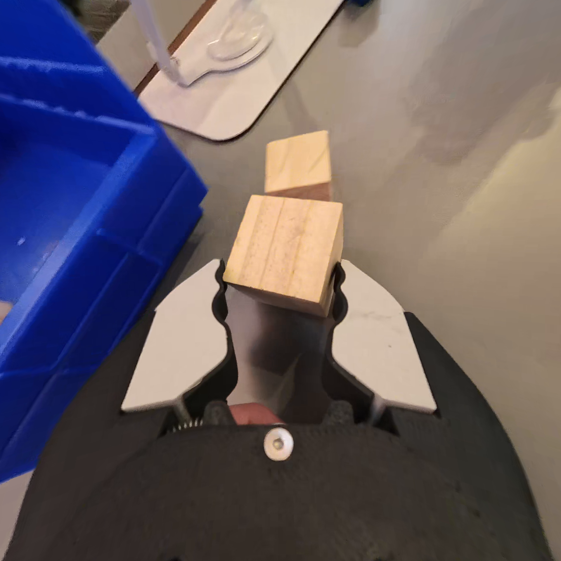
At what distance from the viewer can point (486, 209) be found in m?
0.144

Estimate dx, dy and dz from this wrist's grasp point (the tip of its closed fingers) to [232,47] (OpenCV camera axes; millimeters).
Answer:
(-49, -229, 100)

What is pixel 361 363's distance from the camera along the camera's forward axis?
2.77 inches

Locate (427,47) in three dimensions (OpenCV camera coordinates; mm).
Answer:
(120, -190, 192)

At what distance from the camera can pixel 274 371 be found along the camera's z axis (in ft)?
0.485

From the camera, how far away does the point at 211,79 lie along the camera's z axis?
0.817 feet

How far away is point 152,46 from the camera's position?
0.712ft

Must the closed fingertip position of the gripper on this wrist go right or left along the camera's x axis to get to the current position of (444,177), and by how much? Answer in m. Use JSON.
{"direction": "right", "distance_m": 0.109}

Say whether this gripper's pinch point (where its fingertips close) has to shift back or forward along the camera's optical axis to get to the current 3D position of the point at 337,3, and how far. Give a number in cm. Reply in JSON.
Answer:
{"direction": "forward", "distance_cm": 9.0}

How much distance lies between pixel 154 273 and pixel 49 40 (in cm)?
11.7

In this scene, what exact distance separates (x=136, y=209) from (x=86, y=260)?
37 mm

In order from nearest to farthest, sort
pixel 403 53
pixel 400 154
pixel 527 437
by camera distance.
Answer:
pixel 527 437 → pixel 400 154 → pixel 403 53

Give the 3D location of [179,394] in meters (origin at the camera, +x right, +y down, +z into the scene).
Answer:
(-0.026, 0.030, 0.062)

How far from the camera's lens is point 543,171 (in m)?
0.142

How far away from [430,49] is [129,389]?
0.299m

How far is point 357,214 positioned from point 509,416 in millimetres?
136

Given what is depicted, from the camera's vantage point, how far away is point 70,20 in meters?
0.091

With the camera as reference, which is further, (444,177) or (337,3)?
(337,3)

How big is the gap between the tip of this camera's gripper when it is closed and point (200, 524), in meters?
0.116

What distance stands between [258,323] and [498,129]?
0.206m

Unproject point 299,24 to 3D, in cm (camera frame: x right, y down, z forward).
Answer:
(1.9, -25.9, 23.8)

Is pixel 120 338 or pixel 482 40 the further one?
pixel 482 40

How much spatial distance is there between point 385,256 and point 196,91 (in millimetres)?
262

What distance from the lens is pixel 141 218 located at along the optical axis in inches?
5.38

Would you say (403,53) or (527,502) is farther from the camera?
(403,53)

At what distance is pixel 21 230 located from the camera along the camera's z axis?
216 mm

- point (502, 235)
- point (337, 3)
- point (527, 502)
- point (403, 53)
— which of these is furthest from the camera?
point (337, 3)
